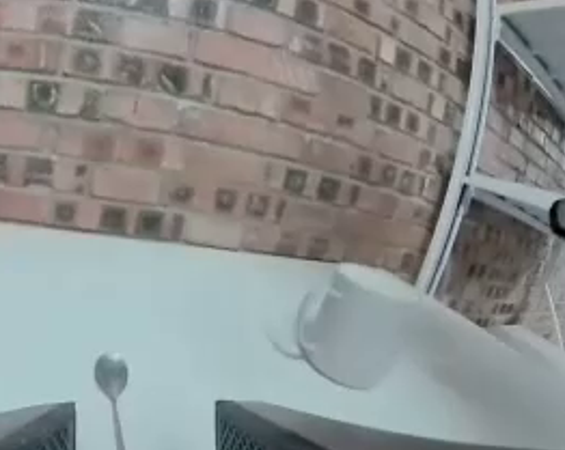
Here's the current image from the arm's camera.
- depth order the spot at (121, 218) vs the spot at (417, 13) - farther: the spot at (417, 13)
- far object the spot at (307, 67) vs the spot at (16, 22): the spot at (307, 67)
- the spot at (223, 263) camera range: 515 mm
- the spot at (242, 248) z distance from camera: 609 mm
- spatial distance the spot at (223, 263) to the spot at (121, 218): 182 mm
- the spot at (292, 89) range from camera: 575 mm
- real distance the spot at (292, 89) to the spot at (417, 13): 383 mm
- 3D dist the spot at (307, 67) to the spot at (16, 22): 488 mm
